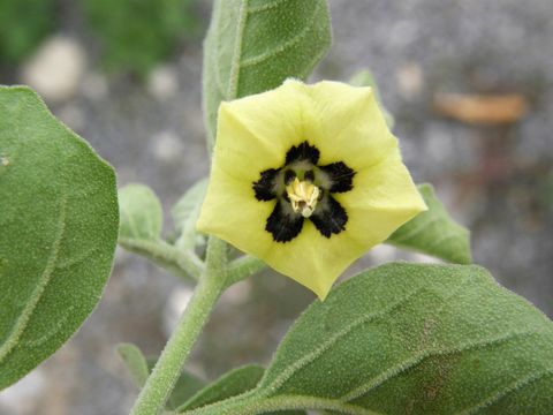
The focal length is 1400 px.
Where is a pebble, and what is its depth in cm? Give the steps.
Position in the image: (55, 68)
Edges: (38, 92), (75, 40)
Apparent size = √((75 - 38)² + (92 - 40)²) = 64 px
Physical size ≈ 1.5 cm
Depth = focal length · physical size / apparent size = 1400 · 1.5 / 64 = 32.8 cm
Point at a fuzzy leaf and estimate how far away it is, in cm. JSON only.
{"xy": [226, 386], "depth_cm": 11.0}
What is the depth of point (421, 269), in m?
0.102
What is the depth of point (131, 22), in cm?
33.4
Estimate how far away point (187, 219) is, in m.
0.121
